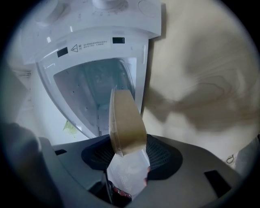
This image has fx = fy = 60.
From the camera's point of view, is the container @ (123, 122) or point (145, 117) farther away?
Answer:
point (145, 117)
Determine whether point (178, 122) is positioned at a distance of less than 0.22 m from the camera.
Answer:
yes
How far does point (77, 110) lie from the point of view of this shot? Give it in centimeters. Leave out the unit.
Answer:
14.8
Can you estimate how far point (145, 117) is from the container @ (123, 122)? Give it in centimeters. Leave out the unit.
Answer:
19.6
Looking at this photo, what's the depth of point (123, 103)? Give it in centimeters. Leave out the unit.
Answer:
10.8
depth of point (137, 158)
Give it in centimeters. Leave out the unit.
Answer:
20.9
